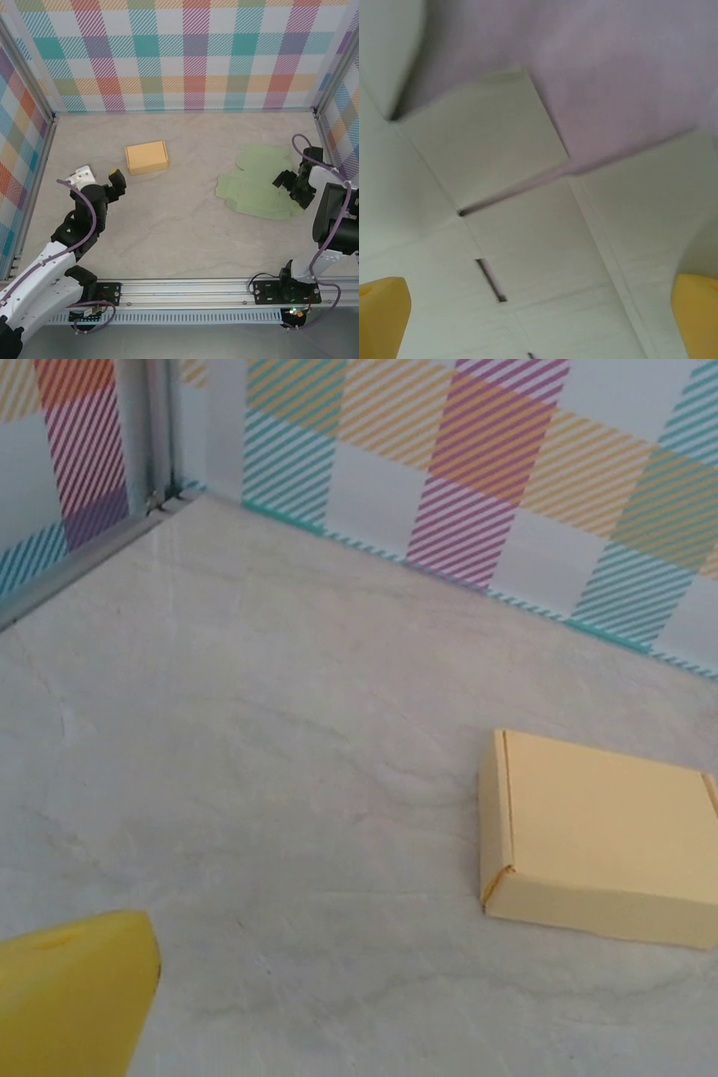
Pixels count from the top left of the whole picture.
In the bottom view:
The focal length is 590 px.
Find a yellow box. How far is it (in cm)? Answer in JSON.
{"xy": [611, 836], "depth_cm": 33.2}
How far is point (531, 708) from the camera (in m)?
0.459
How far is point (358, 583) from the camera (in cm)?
51.4
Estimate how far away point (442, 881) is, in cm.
33.0
